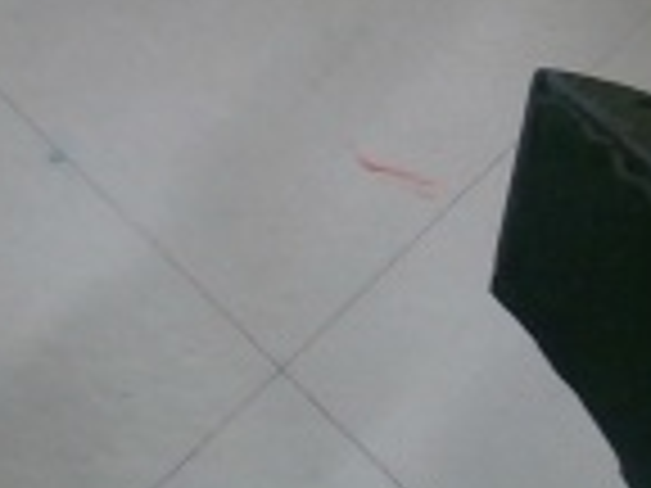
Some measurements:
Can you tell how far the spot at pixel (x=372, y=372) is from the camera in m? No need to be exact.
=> About 0.16 m
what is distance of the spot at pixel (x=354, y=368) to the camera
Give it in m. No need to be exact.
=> About 0.15 m
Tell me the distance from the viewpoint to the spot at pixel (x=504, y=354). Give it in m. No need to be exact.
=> About 0.16 m
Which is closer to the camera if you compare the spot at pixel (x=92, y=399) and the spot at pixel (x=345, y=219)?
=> The spot at pixel (x=92, y=399)
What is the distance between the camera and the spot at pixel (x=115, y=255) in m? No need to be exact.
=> About 0.15 m
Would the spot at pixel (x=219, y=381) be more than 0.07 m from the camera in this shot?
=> Yes
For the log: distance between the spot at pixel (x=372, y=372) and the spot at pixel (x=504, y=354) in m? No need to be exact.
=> About 0.02 m
